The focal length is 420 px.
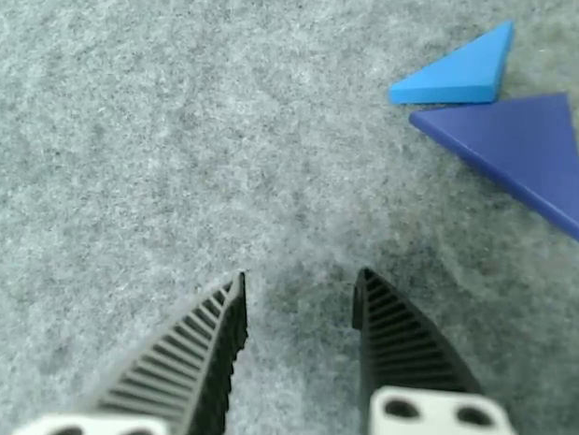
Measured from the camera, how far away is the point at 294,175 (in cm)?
15.8

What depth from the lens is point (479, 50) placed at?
14.1cm

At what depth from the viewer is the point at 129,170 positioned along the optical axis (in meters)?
0.166

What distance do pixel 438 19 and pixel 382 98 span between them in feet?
0.114

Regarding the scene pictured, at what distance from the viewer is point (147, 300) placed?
0.529ft

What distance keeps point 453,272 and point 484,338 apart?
23 millimetres

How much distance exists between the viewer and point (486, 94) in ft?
0.462

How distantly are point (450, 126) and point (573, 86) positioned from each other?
46mm

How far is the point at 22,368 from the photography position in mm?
165

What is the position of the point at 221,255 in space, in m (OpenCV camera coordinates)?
(-0.025, 0.014, 0.159)

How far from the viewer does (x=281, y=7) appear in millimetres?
161

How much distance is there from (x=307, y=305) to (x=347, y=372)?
27 mm

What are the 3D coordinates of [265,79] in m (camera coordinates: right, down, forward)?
(-0.009, -0.053, 0.161)

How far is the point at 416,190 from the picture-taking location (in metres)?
0.152

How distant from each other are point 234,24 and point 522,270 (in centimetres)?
13.7

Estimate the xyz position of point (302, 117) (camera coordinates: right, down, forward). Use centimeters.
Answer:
(0.5, -3.7, 15.9)

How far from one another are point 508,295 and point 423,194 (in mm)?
43

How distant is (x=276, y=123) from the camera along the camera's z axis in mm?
160
